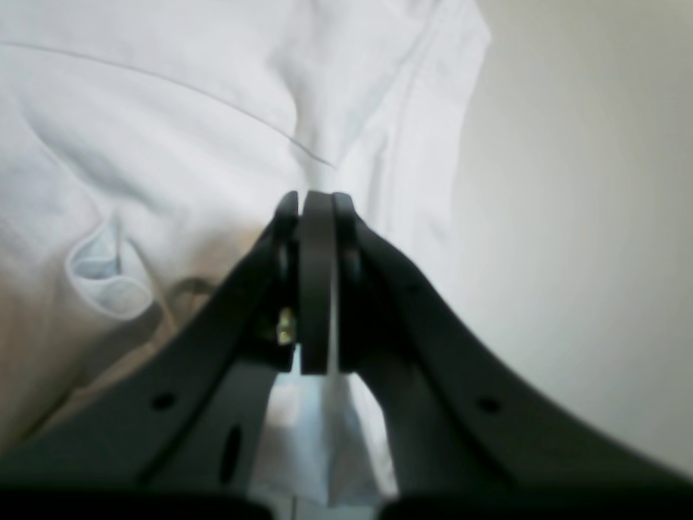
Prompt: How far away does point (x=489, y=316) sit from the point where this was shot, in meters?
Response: Its depth is about 0.196 m.

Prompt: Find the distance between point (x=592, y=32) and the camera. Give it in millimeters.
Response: The camera is 227 mm from point (x=592, y=32).

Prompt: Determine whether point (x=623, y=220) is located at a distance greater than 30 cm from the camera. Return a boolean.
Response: false

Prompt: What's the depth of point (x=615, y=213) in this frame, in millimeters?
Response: Approximately 218 mm.

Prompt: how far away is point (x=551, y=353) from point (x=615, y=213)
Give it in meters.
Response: approx 0.080 m

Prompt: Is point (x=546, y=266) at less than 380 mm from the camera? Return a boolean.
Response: true

